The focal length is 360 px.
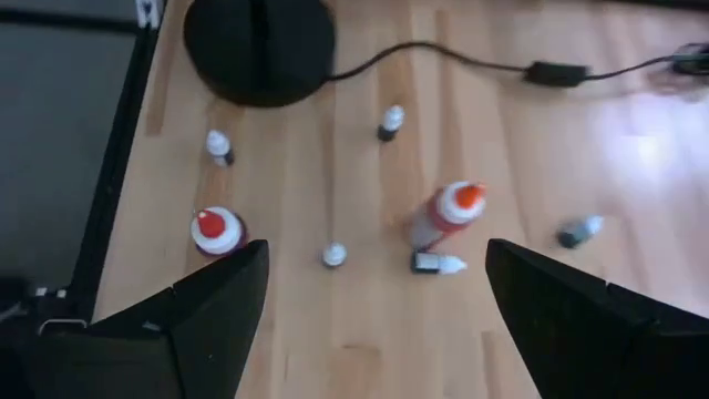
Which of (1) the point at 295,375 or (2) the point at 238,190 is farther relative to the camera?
(2) the point at 238,190

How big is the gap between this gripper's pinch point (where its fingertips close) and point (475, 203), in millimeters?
150

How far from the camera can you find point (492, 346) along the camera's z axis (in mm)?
309

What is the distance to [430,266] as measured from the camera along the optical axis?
30.9cm

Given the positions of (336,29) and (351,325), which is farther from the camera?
(336,29)

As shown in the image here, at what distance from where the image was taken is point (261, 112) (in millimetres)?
358

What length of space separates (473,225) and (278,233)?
183 mm

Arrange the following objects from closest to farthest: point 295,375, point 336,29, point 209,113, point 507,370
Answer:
point 295,375 → point 507,370 → point 209,113 → point 336,29

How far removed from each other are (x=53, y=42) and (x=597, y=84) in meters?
0.594

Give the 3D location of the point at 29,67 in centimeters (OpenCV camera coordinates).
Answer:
(-31.2, -12.5, 34.4)

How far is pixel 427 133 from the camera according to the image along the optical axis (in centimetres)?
37.3

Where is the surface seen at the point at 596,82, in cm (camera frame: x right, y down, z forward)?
(29.0, -13.7, 42.5)

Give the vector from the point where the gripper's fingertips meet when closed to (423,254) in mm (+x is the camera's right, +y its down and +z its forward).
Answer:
(51, 31, 205)

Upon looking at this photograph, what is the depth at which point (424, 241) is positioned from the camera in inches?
11.91

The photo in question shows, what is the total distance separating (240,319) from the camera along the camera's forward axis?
0.274 feet

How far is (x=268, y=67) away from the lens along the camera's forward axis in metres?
0.350

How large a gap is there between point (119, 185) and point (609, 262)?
0.465 m

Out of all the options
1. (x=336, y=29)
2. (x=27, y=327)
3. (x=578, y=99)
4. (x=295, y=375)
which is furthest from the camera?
(x=578, y=99)

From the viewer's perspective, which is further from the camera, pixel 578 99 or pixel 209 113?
pixel 578 99

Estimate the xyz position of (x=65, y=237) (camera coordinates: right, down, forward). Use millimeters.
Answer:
(-238, 34, 296)

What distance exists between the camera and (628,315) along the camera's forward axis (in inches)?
2.53

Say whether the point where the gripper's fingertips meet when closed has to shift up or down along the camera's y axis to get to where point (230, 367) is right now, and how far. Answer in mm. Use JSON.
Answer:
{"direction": "down", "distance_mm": 19}

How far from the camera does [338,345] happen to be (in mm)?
294

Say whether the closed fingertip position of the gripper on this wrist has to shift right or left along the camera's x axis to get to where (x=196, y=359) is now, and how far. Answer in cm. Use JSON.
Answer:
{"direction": "left", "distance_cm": 3.9}

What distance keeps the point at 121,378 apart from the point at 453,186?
0.742 feet

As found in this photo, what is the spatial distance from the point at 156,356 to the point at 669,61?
60.3 cm

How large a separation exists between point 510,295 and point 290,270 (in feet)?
0.767
